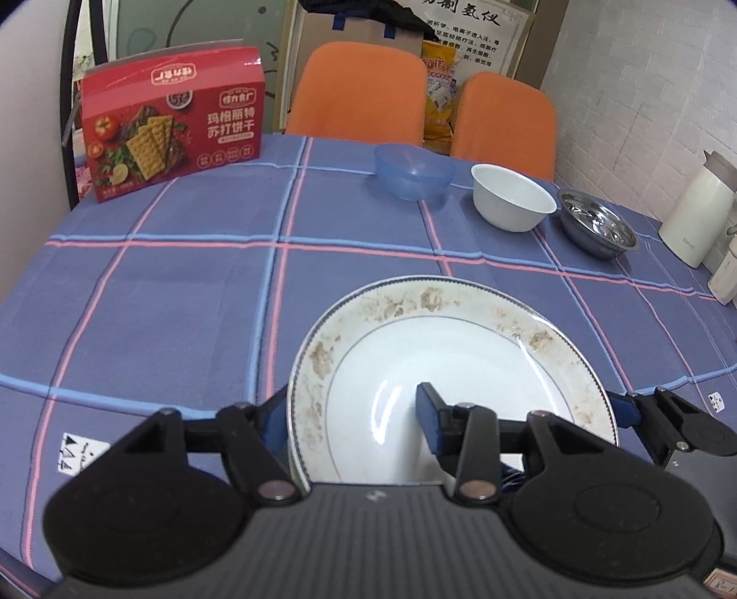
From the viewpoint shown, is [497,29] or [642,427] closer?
[642,427]

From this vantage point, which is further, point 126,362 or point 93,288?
point 93,288

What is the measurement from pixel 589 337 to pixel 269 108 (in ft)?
4.639

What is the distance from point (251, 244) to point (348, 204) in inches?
4.67

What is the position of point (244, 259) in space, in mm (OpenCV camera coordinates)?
(-111, -38, 264)

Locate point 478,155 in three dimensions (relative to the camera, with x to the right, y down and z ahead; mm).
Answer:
(287, -439, 907)

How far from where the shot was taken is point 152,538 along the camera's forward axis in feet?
0.126

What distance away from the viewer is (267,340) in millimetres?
216

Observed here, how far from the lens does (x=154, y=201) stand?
30.0 centimetres

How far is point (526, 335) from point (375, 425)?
104mm

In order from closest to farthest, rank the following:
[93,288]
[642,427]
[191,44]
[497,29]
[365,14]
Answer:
1. [642,427]
2. [93,288]
3. [191,44]
4. [365,14]
5. [497,29]

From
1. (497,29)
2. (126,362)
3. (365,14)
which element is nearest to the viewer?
(126,362)

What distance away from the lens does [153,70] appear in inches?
9.72

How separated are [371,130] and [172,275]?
0.737m

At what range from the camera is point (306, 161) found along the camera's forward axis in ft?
1.353

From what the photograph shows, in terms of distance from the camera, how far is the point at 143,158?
292mm

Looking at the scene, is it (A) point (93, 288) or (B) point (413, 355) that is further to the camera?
(A) point (93, 288)

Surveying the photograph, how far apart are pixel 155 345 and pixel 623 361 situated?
0.393 metres

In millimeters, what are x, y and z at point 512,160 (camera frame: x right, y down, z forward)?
(403, -446, 927)

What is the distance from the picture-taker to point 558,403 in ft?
0.554

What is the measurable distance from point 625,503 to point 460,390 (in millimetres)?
123

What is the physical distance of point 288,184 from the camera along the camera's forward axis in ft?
1.188

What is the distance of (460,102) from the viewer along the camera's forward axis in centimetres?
85.1
